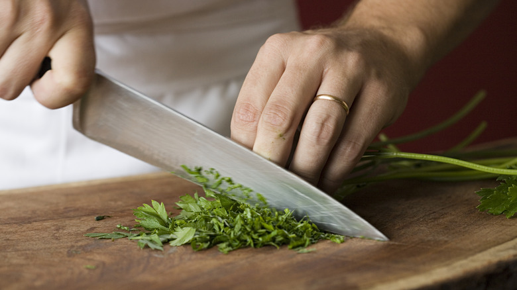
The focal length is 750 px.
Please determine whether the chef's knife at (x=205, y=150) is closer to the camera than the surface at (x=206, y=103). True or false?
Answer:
true
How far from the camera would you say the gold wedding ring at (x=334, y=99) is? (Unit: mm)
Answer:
447mm
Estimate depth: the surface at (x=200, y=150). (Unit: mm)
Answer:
469mm
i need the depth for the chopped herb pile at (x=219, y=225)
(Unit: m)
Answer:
0.437m
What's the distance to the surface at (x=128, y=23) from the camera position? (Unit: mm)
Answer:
629mm
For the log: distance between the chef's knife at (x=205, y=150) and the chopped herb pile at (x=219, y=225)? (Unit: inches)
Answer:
2.1in
